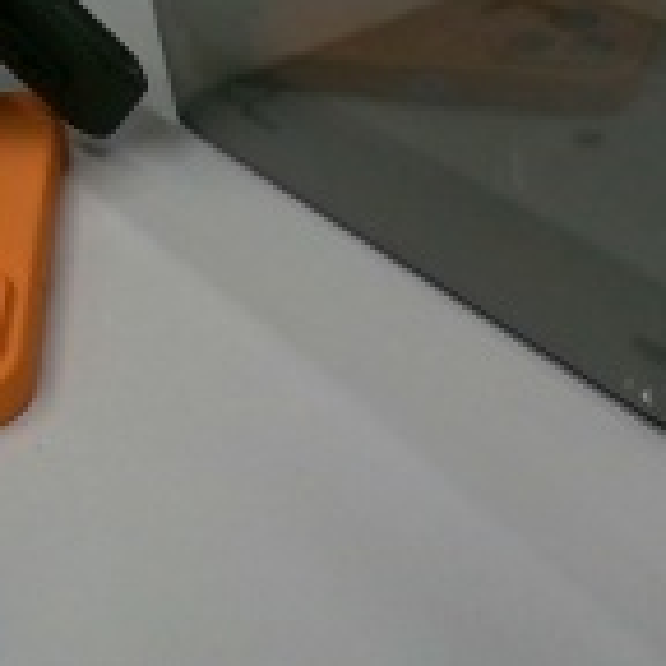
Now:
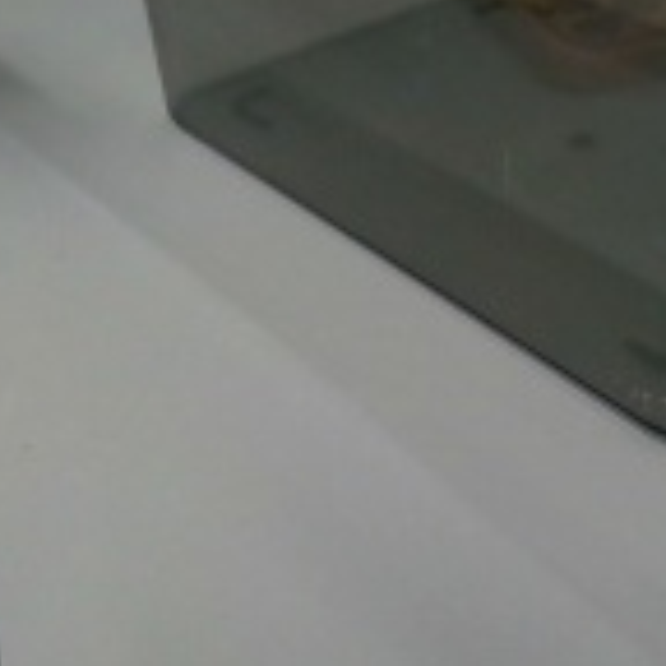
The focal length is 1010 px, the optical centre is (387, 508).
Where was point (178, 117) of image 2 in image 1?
[187, 121]
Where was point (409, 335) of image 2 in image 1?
[417, 333]
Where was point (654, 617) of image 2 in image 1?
[663, 612]
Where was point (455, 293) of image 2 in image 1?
[463, 291]
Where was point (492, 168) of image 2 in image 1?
[498, 166]
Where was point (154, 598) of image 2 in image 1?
[165, 597]
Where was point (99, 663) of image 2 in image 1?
[110, 661]
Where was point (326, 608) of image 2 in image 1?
[335, 605]
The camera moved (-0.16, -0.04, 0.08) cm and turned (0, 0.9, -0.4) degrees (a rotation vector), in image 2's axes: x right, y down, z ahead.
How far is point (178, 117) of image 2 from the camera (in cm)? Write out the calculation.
Same point in image 1: (187, 121)
Lens distortion: small
With the camera's turn undone = (187, 121) rotated by (0, -0.9, 0.4) degrees = (173, 118)
Parallax in x = 173 - 178 = -5 px, too small to triangulate
Depth by eye: about 31.3 cm
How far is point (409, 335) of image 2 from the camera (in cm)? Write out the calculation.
Same point in image 1: (417, 333)
Lens distortion: small
With the camera's turn undone = (417, 333) rotated by (0, -0.9, 0.4) degrees = (402, 333)
Parallax in x = 402 - 409 = -7 px, too small to triangulate
Depth by eye: about 24.1 cm
